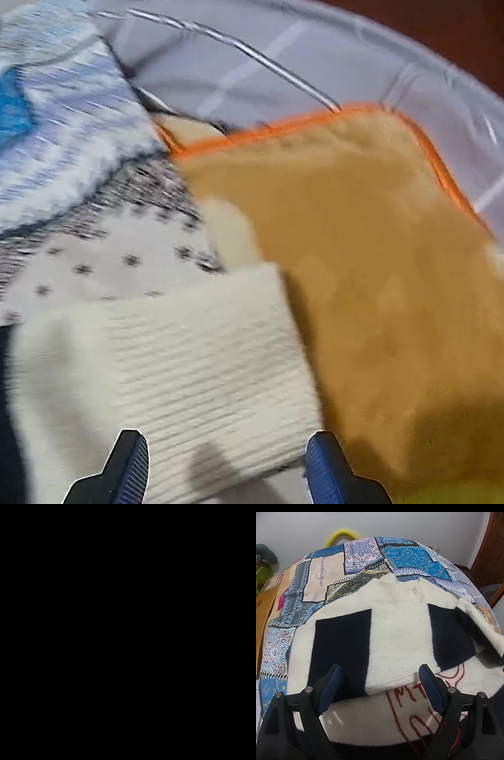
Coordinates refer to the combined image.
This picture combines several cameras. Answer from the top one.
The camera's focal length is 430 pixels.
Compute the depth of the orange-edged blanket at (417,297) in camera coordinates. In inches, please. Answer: 5.7
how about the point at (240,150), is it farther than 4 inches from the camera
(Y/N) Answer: Y
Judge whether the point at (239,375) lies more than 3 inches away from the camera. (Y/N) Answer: Y
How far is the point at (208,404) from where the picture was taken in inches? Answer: 5.5
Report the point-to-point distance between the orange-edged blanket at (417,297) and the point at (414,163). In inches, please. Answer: 3.5
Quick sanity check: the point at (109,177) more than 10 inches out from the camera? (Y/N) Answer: N
